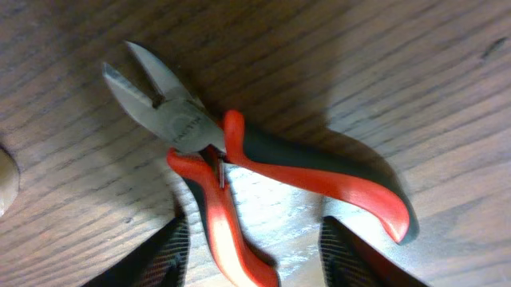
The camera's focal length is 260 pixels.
(1) Looking at the image, is the pliers situated on the gripper's left or right?
Solution: left
(2) What distance separates the pliers from the camera? Roughly is fine.
Solution: approximately 6 centimetres
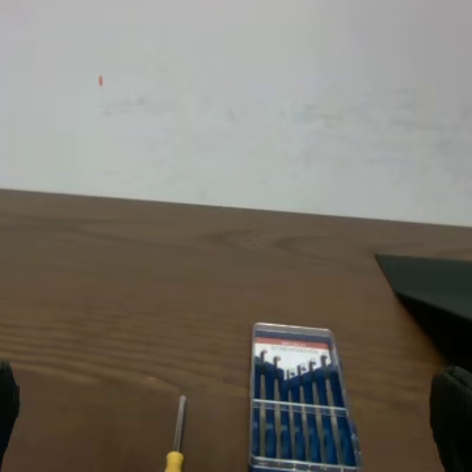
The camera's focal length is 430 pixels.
(3) Looking at the image, is the blue screwdriver-set case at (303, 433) situated on the gripper's left or right?
Solution: right
(4) What distance separates the blue screwdriver-set case from the camera? Roughly is fine.
Solution: approximately 28 centimetres
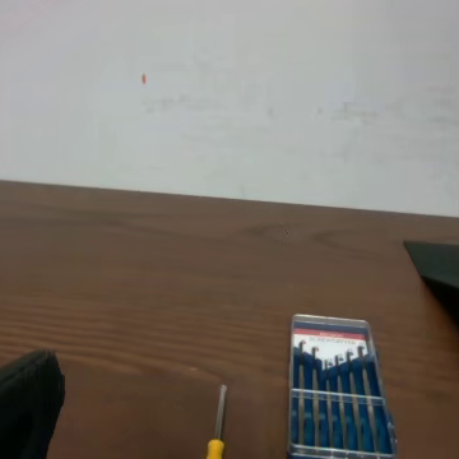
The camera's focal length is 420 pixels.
(5) Looking at the image, is the blue screwdriver-set case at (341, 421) situated on the gripper's left or right?
Solution: right
(6) What distance separates the blue screwdriver-set case from the camera? Roughly is fine.
Solution: approximately 28 centimetres
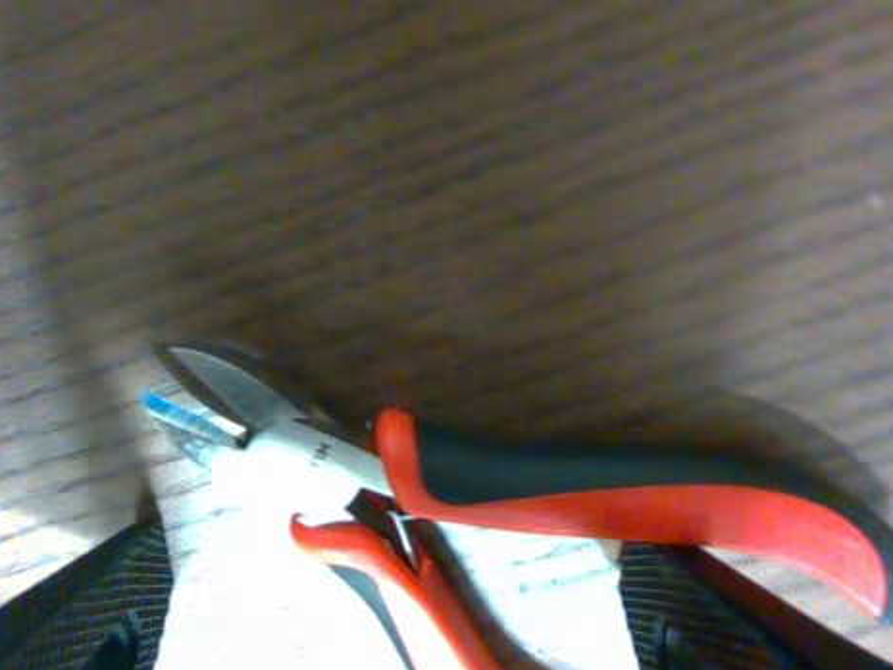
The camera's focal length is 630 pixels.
(7) Looking at the image, is the pliers situated on the gripper's left or right?
Solution: right
(8) What distance separates the pliers from the camera? Roughly is fine.
Solution: approximately 9 centimetres
